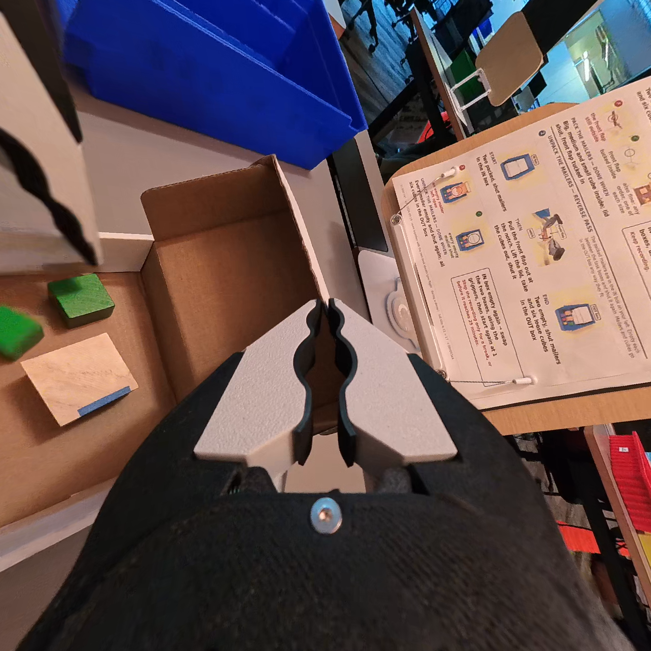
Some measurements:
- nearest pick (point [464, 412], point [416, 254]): point [464, 412]
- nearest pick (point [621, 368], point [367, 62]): point [621, 368]
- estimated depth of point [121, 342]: 203 millimetres
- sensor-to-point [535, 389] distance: 287 millimetres
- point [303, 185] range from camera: 402 millimetres
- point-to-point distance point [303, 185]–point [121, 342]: 319 millimetres
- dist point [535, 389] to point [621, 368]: 74 millimetres
